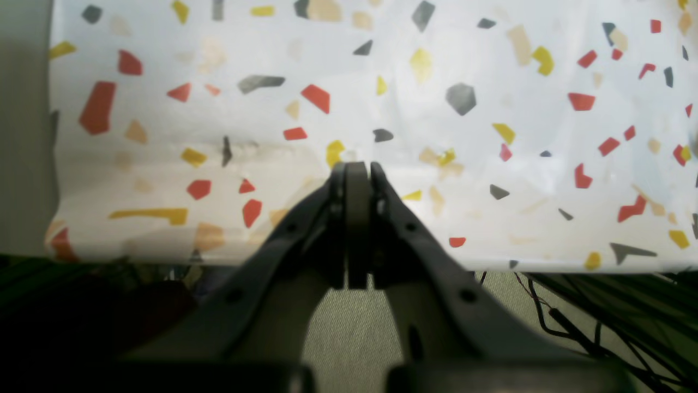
The surface at column 185, row 156 sits 12.7 cm from the camera.
The surface at column 600, row 184 sits 14.6 cm from the camera.
The surface at column 342, row 215 sits 9.7 cm from the camera.
The surface at column 244, row 63 sits 12.6 cm from the camera.
The surface at column 58, row 150 sits 11.5 cm from the camera.
The surface at column 595, row 252 sits 13.9 cm from the camera.
Looking through the camera, the surface at column 280, row 176 is about 13.3 cm away.
Taking depth into account, the surface at column 600, row 184 and the surface at column 244, row 63 are 17.8 cm apart.
